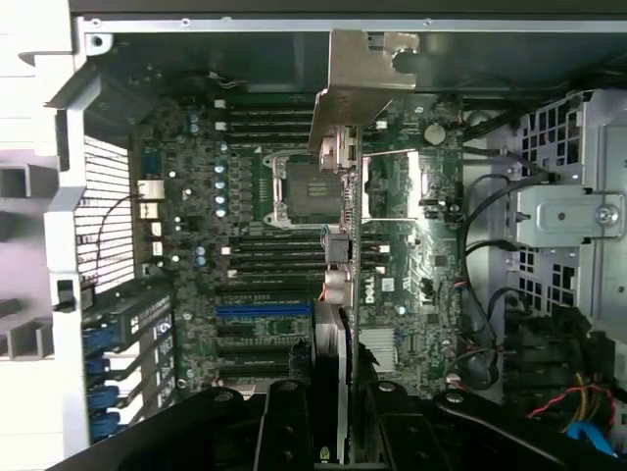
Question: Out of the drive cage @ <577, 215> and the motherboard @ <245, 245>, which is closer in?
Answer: The drive cage.

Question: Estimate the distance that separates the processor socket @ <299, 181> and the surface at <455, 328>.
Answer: roughly 21.3 centimetres

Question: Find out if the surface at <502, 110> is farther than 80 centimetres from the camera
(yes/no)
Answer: no

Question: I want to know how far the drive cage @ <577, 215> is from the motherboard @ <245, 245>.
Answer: My estimate is 28.2 centimetres.

